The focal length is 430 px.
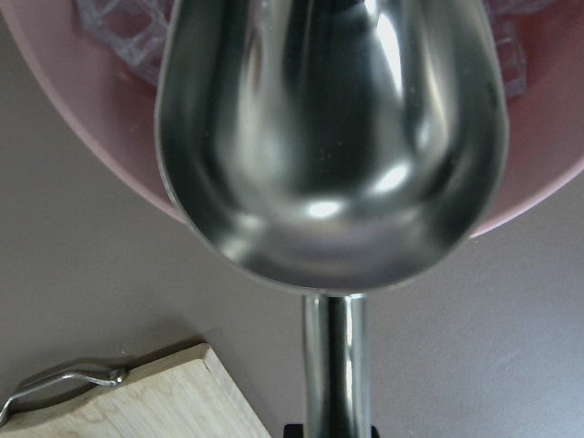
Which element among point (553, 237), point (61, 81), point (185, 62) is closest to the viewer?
point (185, 62)

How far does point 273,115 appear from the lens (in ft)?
0.38

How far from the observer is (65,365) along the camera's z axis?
291 mm

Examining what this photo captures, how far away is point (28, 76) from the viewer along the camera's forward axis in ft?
0.72

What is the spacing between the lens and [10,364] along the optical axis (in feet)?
0.96

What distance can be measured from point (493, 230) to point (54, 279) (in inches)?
10.51

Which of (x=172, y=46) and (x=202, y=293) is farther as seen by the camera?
(x=202, y=293)

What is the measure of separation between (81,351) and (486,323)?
266 millimetres

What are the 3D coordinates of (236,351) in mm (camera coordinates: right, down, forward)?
(-37, 87, 282)

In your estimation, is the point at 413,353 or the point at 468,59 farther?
the point at 413,353

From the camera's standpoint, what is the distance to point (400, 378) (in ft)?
0.94

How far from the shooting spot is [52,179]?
0.24 m

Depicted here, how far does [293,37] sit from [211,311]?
196 millimetres

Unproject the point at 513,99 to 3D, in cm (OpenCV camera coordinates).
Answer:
(8.7, -4.7, 16.6)

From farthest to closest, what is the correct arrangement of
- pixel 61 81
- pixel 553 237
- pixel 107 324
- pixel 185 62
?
pixel 107 324 > pixel 553 237 > pixel 61 81 > pixel 185 62

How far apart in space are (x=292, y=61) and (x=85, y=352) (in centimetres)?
25.7

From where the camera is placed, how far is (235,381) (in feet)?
0.96

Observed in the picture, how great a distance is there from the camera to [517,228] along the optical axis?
0.24 m

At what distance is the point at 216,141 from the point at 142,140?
5.8 centimetres

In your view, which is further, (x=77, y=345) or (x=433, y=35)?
(x=77, y=345)

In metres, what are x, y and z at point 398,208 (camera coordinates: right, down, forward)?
(0.028, -0.003, 0.113)

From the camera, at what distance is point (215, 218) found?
11.2 centimetres

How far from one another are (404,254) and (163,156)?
0.223 feet
